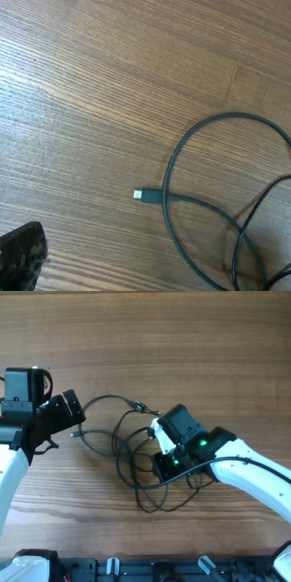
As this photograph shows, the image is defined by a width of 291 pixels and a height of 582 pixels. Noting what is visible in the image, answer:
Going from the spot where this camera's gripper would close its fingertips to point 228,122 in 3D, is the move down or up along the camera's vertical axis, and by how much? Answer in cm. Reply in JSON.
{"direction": "up", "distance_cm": 5.7}

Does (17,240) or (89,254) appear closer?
(17,240)

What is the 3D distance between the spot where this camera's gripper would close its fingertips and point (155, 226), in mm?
153

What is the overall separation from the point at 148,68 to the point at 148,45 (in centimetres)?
2.2

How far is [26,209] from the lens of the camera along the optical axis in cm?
23.1

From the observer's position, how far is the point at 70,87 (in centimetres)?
24.0

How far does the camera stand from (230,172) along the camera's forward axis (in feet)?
0.83

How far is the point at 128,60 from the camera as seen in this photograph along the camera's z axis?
0.810 ft

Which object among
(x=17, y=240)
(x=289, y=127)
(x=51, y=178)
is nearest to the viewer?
(x=17, y=240)

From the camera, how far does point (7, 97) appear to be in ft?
0.77

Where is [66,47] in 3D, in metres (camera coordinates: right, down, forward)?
(-0.070, -0.087, 0.241)

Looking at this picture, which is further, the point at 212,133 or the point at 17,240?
the point at 212,133

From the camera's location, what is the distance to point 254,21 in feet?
0.86

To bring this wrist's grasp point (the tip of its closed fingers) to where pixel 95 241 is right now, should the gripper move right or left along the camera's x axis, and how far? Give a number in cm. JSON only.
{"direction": "left", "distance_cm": 5.3}

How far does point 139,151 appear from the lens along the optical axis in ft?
0.80

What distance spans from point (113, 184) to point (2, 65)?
13.8 cm

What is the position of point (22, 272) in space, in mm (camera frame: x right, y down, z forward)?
(-38, 40, 87)

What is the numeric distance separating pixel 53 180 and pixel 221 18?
22.4 cm

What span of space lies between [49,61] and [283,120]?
0.771 feet

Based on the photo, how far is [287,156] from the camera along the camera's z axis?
261mm

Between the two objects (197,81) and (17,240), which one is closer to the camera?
(17,240)

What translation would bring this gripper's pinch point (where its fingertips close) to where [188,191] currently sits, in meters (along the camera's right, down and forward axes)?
(0.031, 0.009, 0.152)

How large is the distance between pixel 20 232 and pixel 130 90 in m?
0.18

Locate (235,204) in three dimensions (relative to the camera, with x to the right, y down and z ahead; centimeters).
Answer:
(9.0, 5.8, 25.2)

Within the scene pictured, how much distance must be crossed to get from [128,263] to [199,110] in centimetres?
15.7

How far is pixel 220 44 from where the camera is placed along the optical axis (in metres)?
0.26

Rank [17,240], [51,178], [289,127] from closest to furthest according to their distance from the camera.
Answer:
[17,240], [51,178], [289,127]
